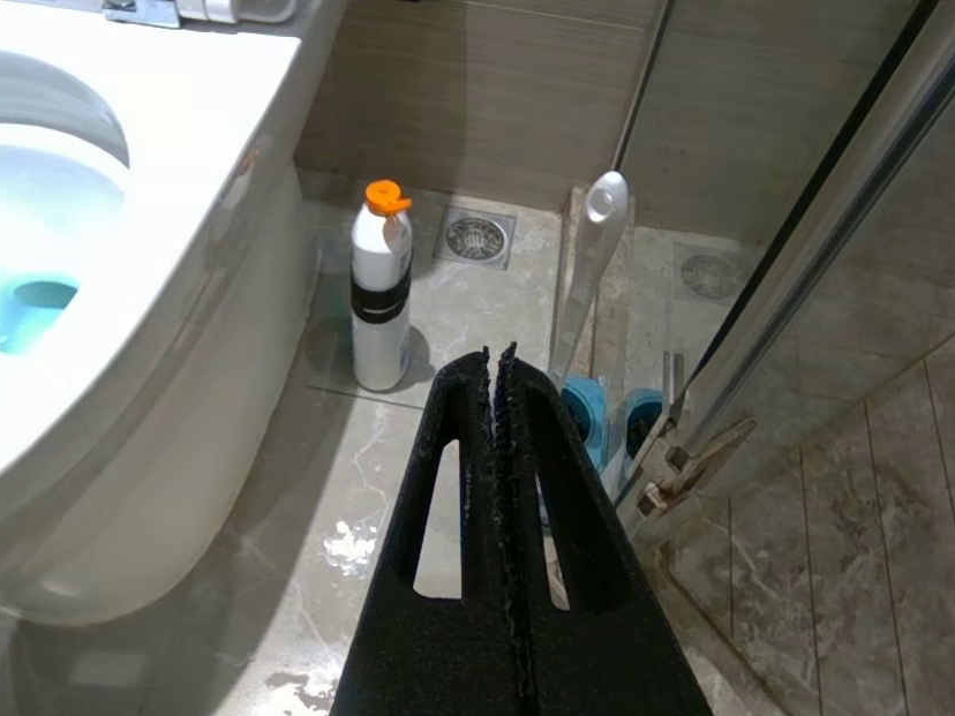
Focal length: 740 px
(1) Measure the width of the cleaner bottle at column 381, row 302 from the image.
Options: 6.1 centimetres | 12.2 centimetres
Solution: 6.1 centimetres
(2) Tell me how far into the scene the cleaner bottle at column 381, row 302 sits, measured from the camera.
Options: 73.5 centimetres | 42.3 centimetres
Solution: 73.5 centimetres
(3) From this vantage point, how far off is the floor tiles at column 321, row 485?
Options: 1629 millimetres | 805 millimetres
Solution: 805 millimetres
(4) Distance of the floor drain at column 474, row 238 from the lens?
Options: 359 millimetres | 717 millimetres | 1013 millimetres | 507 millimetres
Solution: 1013 millimetres
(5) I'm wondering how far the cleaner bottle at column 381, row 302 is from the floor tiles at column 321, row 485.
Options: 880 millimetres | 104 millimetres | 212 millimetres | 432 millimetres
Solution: 212 millimetres
